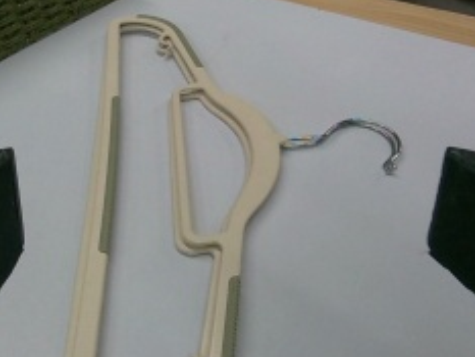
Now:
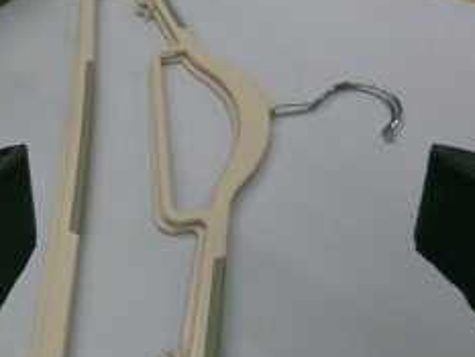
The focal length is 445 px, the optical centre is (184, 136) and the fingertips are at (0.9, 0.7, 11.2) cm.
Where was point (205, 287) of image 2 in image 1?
[221, 302]
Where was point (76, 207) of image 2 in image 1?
[104, 229]
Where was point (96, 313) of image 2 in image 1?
[123, 325]
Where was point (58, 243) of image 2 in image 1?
[88, 262]
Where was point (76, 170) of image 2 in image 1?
[104, 196]
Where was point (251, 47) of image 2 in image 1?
[263, 86]
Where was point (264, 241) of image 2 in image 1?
[275, 263]
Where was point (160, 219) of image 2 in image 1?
[180, 241]
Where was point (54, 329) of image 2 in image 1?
[85, 339]
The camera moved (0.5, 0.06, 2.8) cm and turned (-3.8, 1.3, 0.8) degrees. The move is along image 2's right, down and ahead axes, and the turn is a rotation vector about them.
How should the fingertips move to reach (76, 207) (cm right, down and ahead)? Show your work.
In image 1: (104, 229)
Lens distortion: small
With the camera's turn undone = (104, 229) rotated by (3.8, -1.3, -0.8) degrees = (96, 200)
Disparity in x = 96 - 76 = 20 px
Pixels from centre = 96 - 184 = -88 px
Depth = (focal length · move right - pixels from centre · move ahead) / disparity = (445 · 0.5 - (-88) · 2.8) / 20 = (222.5 - (-246.4)) / 20 = 468.9 / 20 = 23.4 cm
Right of the camera = (x - centre x) · depth / focal length = (76 - 184) · 23.4 / 445 = -5.7 cm
Down from the camera = (y - centre y) · depth / focal length = (207 - 136) · 23.4 / 445 = 3.7 cm
Offset = (right, down, depth) - fingertips = (-5.7, 3.7, 23.4) - (0.9, 0.7, 11.2) = (-6.6, 3.0, 12.2) cm
Between the fingers? no
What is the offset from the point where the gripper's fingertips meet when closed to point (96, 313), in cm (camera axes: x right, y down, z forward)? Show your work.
In image 1: (123, 325)
Lens distortion: small
With the camera's turn undone = (123, 325) rotated by (3.8, -1.3, -0.8) degrees = (117, 292)
Disparity in x = 117 - 96 = 21 px
Pixels from centre = 117 - 184 = -67 px
Depth = (focal length · move right - pixels from centre · move ahead) / disparity = (445 · 0.5 - (-67) · 2.8) / 21 = (222.5 - (-187.6)) / 21 = 410.1 / 21 = 19.5 cm
Right of the camera = (x - centre x) · depth / focal length = (96 - 184) · 19.5 / 445 = -3.9 cm
Down from the camera = (y - centre y) · depth / focal length = (313 - 136) · 19.5 / 445 = 7.8 cm
Offset = (right, down, depth) - fingertips = (-3.9, 7.8, 19.5) - (0.9, 0.7, 11.2) = (-4.8, 7.1, 8.3) cm
Between the fingers? no
